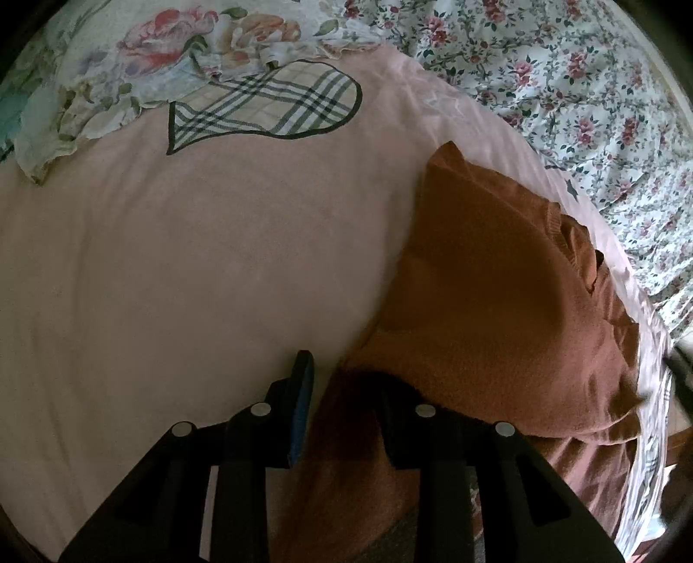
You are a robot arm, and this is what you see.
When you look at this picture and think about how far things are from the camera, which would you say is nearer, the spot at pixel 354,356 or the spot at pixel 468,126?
spot at pixel 354,356
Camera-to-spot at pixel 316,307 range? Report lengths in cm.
13.6
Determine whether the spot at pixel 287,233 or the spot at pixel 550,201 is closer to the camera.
spot at pixel 287,233
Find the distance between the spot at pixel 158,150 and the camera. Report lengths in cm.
14.0
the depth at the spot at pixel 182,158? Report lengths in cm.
14.3
